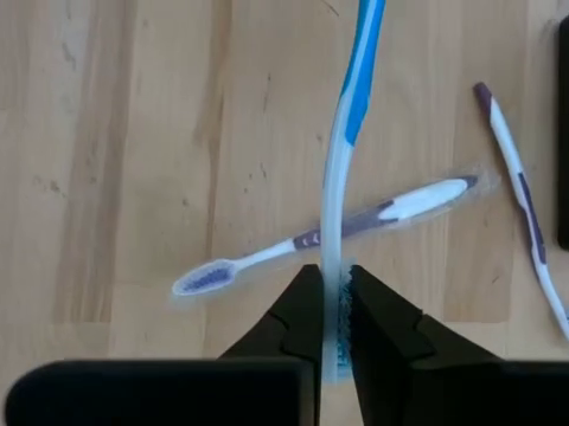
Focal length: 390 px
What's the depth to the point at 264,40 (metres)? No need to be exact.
0.21 m
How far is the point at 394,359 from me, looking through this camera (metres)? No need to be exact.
0.06 m
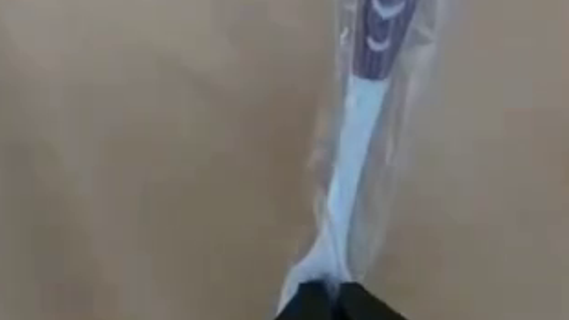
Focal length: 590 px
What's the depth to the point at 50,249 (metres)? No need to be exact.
0.09 m
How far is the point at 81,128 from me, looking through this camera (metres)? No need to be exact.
0.09 m
